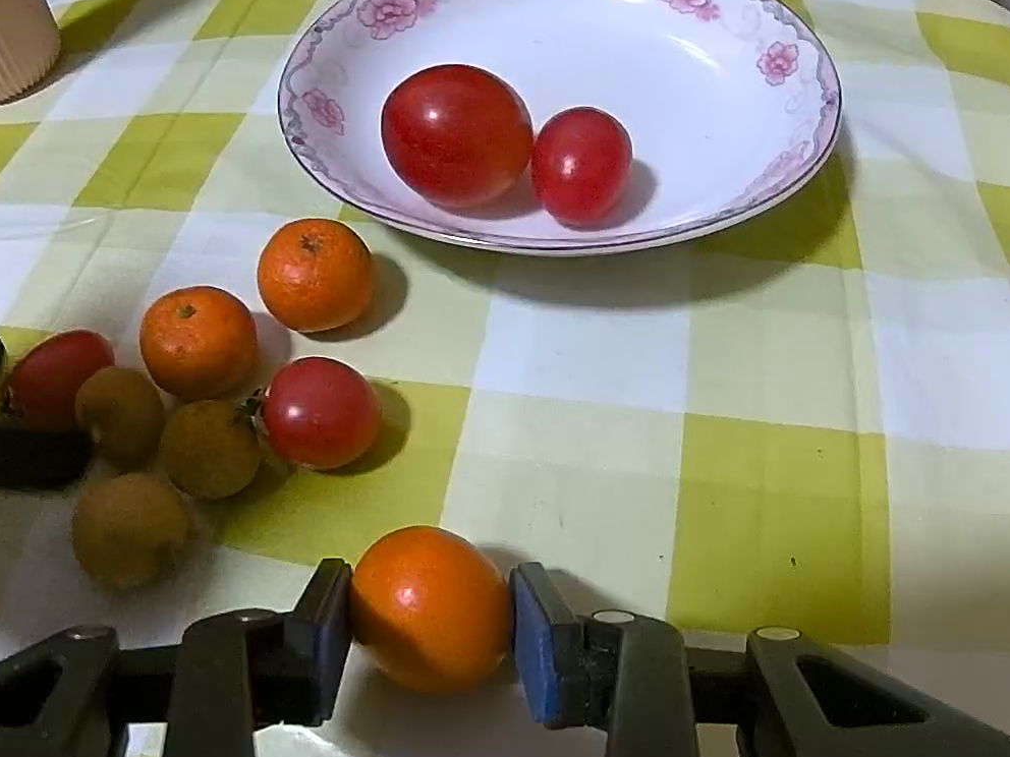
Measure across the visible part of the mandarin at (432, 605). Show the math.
Actual span ≈ 3.1 cm
Edges: (432, 526), (432, 693)
Span in pixels = 693 − 526 = 167 px
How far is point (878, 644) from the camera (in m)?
0.15
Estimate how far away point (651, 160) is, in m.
0.23
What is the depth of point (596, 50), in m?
0.26
